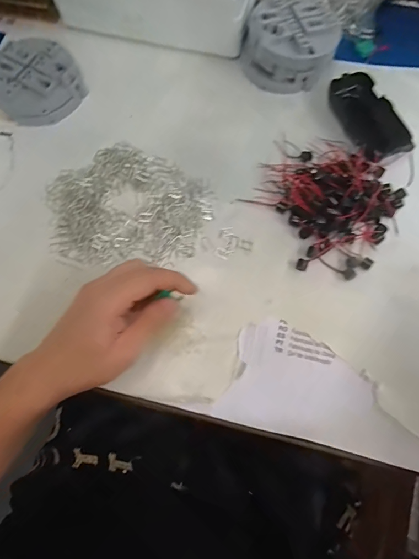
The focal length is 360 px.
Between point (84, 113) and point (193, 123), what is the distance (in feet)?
0.43

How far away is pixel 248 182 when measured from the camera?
402mm

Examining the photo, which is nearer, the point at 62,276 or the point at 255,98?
the point at 62,276

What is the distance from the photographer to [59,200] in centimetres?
40.2

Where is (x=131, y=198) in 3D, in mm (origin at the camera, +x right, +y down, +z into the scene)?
(-86, -89, 401)

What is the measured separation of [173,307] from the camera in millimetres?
322

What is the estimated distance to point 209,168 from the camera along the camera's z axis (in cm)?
41.3

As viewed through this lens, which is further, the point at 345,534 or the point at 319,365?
the point at 345,534

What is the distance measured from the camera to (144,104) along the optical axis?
43.5cm

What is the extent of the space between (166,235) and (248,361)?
0.15m

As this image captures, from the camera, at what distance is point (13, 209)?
0.41m

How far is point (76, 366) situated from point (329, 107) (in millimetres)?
394

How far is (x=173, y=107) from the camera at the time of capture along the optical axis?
0.43m

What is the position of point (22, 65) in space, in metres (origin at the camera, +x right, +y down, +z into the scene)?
(-0.213, -0.243, 0.414)

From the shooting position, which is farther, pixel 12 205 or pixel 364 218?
pixel 12 205

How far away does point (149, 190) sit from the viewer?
403 millimetres

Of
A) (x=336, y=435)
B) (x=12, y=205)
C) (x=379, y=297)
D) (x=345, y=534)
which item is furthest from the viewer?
(x=345, y=534)

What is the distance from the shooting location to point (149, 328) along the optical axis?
31.0 cm

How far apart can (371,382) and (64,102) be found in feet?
1.47

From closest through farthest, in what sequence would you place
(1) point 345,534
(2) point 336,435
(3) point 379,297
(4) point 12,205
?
1. (2) point 336,435
2. (3) point 379,297
3. (4) point 12,205
4. (1) point 345,534

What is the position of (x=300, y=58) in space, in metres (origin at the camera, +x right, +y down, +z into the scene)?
(0.101, -0.244, 0.396)

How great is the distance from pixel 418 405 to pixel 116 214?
13.78 inches

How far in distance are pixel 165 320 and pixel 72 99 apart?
0.980 ft
